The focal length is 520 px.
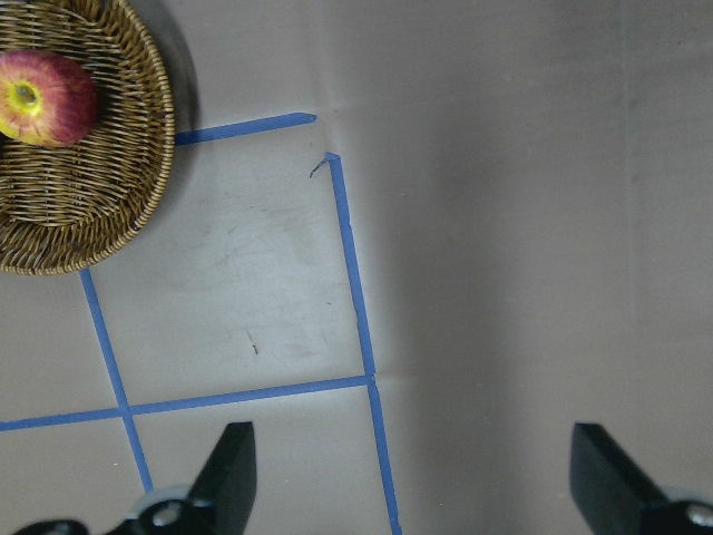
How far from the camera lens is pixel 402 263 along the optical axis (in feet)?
1.49

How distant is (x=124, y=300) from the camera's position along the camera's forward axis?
1.545 feet

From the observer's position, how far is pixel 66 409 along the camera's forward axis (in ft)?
1.65

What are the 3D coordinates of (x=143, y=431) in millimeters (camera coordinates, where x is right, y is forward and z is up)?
(-217, 507, -162)

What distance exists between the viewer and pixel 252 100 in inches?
16.60

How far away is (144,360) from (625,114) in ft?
1.55

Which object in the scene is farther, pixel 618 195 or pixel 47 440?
pixel 47 440

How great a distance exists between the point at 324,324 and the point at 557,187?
0.23 metres

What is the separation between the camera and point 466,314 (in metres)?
0.47

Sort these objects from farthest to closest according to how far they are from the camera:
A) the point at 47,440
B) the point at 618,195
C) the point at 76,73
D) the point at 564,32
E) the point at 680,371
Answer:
the point at 47,440
the point at 680,371
the point at 618,195
the point at 564,32
the point at 76,73

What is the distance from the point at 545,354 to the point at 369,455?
0.635 feet

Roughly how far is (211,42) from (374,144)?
0.15m

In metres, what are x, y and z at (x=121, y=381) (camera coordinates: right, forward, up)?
(-0.231, 0.493, -0.110)

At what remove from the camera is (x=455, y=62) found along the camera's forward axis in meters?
0.41

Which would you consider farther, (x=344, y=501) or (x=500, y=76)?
(x=344, y=501)

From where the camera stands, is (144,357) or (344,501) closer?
(144,357)

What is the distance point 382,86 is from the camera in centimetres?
41.6

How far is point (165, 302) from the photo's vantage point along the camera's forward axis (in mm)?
470

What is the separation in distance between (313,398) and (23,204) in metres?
0.30

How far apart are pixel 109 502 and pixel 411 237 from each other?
16.17 inches

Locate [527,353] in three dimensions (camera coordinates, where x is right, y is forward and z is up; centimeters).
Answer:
(14.7, 47.5, -8.0)

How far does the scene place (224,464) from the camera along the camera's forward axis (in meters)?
0.12

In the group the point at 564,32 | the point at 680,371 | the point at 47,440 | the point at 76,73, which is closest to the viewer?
the point at 76,73
